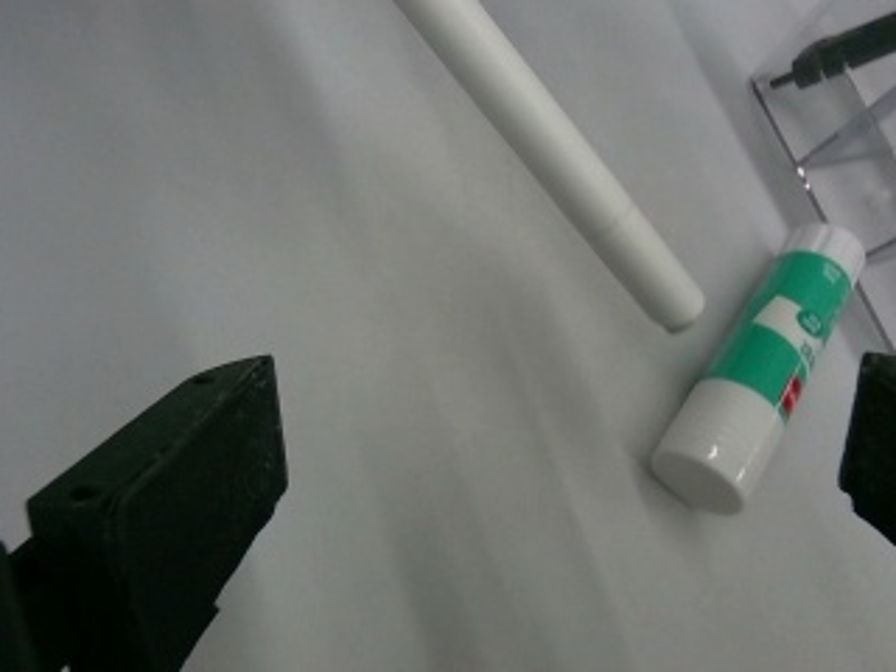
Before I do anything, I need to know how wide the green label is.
2.2 centimetres

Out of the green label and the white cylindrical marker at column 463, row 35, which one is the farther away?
the green label

